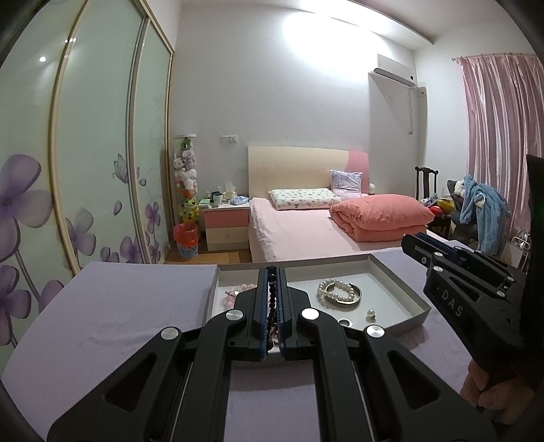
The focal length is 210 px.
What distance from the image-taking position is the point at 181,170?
1.910 meters

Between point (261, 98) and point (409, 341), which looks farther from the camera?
point (261, 98)

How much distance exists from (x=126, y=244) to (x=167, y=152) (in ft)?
3.863

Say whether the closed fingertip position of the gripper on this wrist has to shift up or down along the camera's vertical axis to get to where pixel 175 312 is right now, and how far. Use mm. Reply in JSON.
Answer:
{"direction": "down", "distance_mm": 115}

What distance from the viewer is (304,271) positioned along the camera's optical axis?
0.404 m

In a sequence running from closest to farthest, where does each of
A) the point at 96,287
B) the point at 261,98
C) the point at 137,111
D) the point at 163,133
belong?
the point at 96,287 < the point at 137,111 < the point at 163,133 < the point at 261,98

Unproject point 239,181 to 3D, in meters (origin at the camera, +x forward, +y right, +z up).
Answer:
(2.263, -0.353, 0.427)

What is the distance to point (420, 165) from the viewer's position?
2.586 metres

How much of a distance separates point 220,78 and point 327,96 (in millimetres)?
1253

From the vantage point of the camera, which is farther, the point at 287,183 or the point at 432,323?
the point at 287,183

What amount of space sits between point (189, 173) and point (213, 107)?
78.4cm

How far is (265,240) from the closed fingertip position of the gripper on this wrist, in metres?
1.217

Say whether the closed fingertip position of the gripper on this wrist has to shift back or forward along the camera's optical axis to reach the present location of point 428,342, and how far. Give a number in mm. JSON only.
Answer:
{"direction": "forward", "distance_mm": 75}

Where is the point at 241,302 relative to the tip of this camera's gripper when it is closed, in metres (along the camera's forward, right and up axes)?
(-0.039, -0.014, -0.003)

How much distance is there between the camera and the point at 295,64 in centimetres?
195.2

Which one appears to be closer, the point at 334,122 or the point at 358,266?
the point at 358,266

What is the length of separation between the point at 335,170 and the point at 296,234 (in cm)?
125.7

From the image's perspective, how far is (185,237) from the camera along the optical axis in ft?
6.105

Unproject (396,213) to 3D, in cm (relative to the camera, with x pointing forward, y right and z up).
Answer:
(124.4, 85.1, 5.2)

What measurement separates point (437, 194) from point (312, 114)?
207.5 centimetres

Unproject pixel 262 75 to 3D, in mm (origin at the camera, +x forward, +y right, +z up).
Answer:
(1944, -98, 1628)

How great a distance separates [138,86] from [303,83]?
176.0cm

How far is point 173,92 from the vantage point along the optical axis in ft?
5.982

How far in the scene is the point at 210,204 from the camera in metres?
2.027

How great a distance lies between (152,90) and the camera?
1.398 m

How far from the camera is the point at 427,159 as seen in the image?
244.2 cm

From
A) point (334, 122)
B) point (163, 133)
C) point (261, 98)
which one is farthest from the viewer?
point (334, 122)
